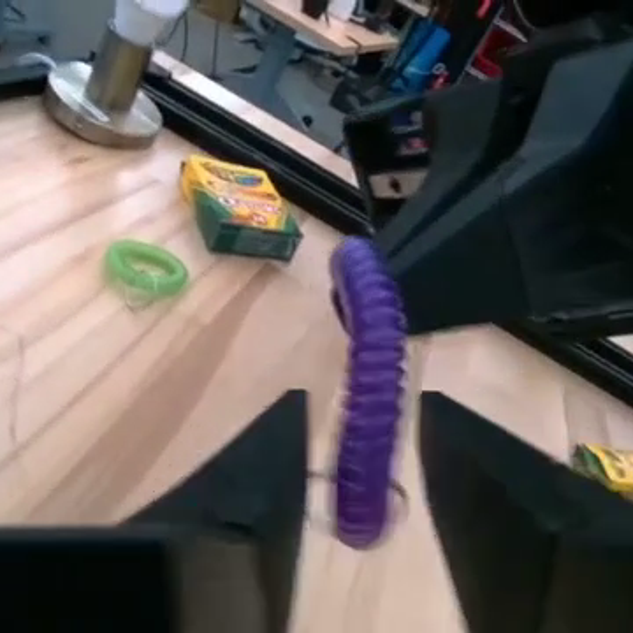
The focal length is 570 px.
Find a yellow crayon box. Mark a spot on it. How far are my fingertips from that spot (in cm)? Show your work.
Where the fingertips would meet: at (366, 421), depth ≈ 11.0 cm
Yellow crayon box: at (245, 220), depth ≈ 42.8 cm
Ahead = object depth − fingertip depth = 42.8 − 11.0 = 31.8 cm
Right of the fingertips ≈ -6.2 cm
Down from the fingertips ≈ -9.5 cm
Straight-line distance = √(ahead² + right² + down²) = √(31.8² + (-6.2)² + (-9.5)²) = 33.8 cm
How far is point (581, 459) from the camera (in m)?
0.431
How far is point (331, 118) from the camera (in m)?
3.459
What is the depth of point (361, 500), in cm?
9.1
